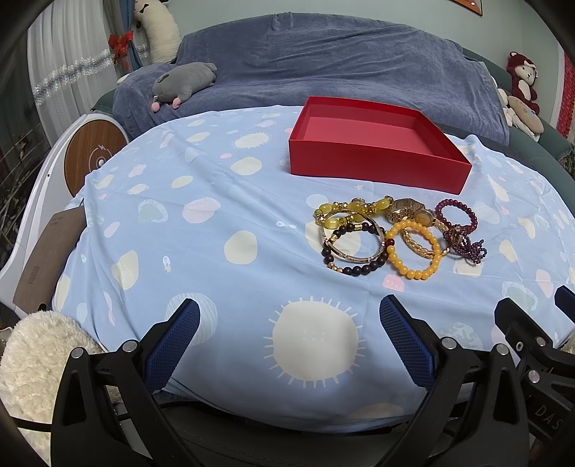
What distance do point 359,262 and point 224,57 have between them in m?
1.552

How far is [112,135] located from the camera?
776mm

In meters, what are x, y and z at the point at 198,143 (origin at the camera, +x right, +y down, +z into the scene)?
(-0.171, -0.173, 0.375)

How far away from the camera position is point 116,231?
22.3cm

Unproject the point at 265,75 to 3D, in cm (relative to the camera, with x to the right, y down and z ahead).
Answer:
(-13.2, -92.7, 105.7)

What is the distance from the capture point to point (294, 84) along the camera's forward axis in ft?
2.948

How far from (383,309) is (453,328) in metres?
0.090

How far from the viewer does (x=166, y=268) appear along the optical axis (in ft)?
0.604

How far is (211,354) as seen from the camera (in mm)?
133

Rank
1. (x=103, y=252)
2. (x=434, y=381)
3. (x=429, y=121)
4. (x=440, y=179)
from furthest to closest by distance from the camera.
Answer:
(x=429, y=121) → (x=440, y=179) → (x=103, y=252) → (x=434, y=381)

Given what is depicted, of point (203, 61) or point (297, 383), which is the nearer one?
point (297, 383)

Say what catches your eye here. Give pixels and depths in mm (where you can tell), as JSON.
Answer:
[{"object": "blue-grey blanket", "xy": [341, 58], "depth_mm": 947}, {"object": "dark bead bracelet", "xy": [354, 270]}, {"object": "gold watch", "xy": [408, 208], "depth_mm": 200}, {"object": "light blue patterned cloth", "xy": [216, 234], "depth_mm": 210}, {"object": "empty red box", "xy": [377, 169], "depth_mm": 241}, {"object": "dark red bracelet", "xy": [473, 216]}]

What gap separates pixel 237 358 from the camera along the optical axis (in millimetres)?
131

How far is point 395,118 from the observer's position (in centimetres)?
37.9

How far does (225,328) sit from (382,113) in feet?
1.519

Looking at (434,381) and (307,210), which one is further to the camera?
(307,210)

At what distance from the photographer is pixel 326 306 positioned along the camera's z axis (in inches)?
6.12

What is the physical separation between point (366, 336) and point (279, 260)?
93mm
